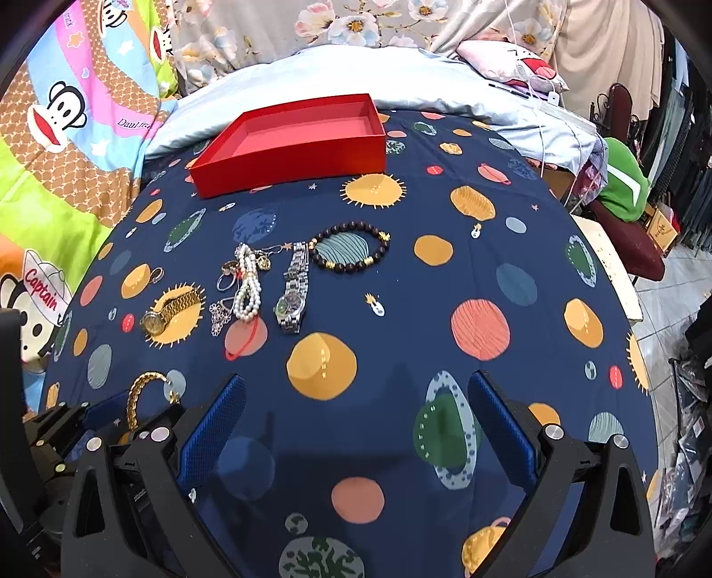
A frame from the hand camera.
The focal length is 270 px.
Tell me the distance from the viewpoint to the pale blue pillow located at (356,76). Give it in m. A rough figure will do.
Approx. 0.58 m
Check: the spot at (588,310) nearer than 0.08 m to camera? Reply YES or NO.
NO
How far does the camera sit from the navy cloth located at (490,276)? Give it in m. A rough figure will do.
Approx. 0.21 m
How far is the spot at (190,252) from where the picture was taken? Give it in m. A rough figure will do.
Approx. 0.25 m
I'd like the distance from the camera to the spot at (473,77). Give it in m. A rough figure will do.
Approx. 0.68 m
I need to know: is the spot at (390,78) over 1 m from the camera? Reply YES or NO.
NO
Tell me how far into the scene the spot at (131,245) sits, measured from the camera. Give it in m. A rough figure will do.
Approx. 0.28 m
So which is further, the spot at (480,333) or the spot at (143,268)?
The spot at (143,268)
